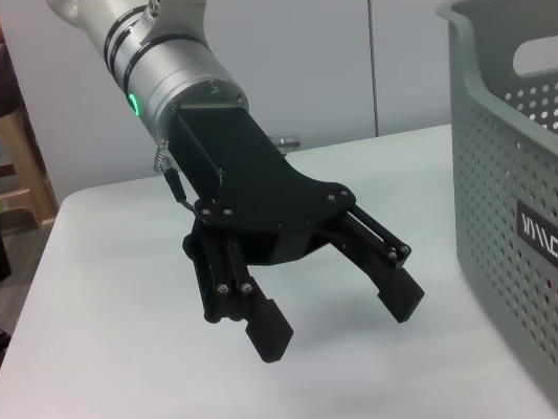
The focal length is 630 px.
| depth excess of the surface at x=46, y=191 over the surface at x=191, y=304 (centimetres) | 187 |
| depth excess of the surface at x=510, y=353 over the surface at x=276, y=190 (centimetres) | 6 |
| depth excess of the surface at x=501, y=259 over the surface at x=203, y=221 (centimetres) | 7 |
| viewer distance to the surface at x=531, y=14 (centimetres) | 44 |
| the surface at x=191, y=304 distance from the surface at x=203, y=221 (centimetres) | 20 |
